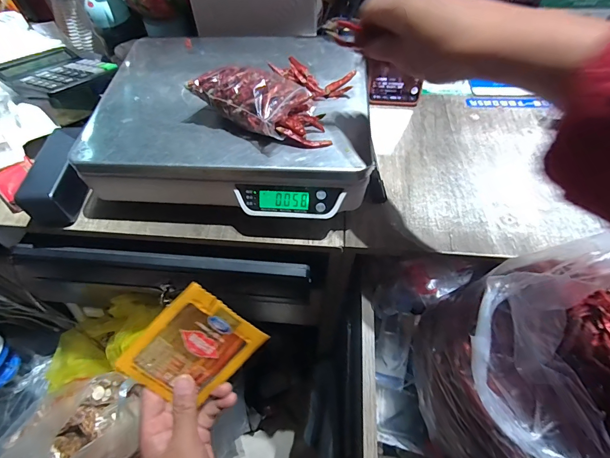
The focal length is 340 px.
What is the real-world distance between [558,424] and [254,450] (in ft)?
3.04

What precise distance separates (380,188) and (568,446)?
291 millimetres

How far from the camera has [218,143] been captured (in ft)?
1.21

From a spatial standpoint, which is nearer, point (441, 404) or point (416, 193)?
point (441, 404)

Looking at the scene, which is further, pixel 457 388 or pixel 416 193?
pixel 416 193

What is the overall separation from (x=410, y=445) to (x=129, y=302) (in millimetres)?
473

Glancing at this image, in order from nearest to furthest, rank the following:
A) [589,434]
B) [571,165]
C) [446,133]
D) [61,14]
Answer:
[571,165], [589,434], [446,133], [61,14]

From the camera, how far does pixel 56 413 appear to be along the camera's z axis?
624 millimetres

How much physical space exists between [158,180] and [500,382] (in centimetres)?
38.2

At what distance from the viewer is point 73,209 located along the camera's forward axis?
0.42 meters

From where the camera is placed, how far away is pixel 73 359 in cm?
68.3

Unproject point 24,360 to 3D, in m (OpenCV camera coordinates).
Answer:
(-0.597, 0.278, 0.713)

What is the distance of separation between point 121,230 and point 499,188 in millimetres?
482

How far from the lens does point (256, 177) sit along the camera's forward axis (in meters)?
0.36

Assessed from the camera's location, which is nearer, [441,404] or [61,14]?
[441,404]

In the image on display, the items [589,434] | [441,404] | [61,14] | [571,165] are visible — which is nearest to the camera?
[571,165]

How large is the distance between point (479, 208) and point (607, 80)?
26.0 cm

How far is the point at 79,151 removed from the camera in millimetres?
360

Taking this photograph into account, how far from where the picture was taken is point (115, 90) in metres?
0.42

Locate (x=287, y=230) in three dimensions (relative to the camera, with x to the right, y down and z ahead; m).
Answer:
(-0.022, 0.001, 0.419)

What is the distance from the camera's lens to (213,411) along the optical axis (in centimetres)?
36.3

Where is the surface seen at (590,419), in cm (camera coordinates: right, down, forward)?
(22.4, 14.8, 29.1)

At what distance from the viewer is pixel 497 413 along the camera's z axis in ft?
0.96
